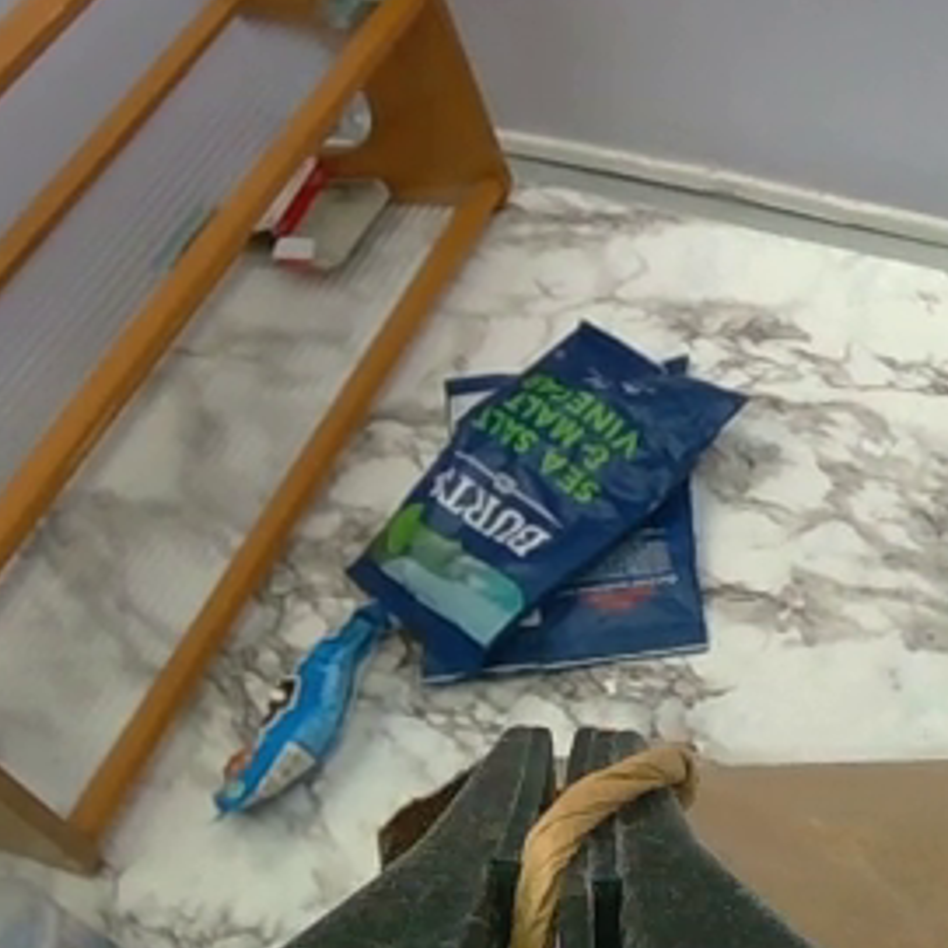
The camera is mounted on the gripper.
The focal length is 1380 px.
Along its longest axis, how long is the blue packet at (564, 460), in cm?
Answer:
The actual length of the blue packet at (564, 460) is close to 18 centimeters.
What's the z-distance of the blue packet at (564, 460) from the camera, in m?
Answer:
The blue packet at (564, 460) appears at a camera distance of 0.67 meters.
